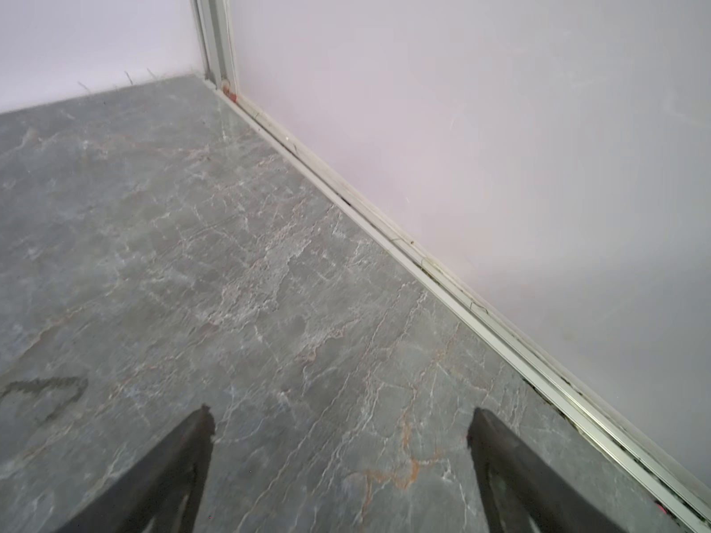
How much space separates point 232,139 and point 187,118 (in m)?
0.060

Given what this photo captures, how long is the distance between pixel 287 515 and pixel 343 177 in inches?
11.46

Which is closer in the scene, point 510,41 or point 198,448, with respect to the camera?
point 198,448

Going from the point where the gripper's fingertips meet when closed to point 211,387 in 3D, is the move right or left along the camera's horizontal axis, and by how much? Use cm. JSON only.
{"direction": "left", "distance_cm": 7.9}

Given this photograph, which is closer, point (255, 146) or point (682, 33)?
point (682, 33)

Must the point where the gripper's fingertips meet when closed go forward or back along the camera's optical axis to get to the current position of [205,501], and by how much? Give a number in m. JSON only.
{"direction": "forward", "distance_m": 0.051}

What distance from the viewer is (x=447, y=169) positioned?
0.259 metres

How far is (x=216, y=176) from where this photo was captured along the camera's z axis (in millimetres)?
272

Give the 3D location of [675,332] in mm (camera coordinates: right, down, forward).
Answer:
(201, 39, 200)

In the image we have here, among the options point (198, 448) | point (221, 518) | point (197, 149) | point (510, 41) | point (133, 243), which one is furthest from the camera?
point (197, 149)

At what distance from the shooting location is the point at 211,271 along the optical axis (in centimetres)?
21.7

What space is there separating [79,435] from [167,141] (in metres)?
0.248

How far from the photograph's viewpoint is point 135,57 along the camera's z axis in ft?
1.140

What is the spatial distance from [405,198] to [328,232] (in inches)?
3.75

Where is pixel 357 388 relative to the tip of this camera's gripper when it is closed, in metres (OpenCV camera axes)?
(0.006, 0.024, 0.094)

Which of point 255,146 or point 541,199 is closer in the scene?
point 541,199

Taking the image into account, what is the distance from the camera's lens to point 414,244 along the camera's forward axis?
32.2cm

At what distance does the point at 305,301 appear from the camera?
21.7 centimetres

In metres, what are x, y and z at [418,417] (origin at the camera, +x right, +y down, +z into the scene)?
(0.038, 0.086, 0.187)

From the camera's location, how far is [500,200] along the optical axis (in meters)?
0.241

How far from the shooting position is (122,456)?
0.149 m

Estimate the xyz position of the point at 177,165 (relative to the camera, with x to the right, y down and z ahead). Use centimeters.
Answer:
(-17.0, -9.0, 27.2)

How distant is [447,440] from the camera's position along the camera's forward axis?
0.183 m

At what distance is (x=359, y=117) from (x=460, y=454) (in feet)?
0.899

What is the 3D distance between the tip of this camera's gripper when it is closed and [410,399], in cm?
10.8

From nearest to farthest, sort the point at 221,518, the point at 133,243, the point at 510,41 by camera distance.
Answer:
the point at 221,518 → the point at 510,41 → the point at 133,243

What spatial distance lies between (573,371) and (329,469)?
21.0 centimetres
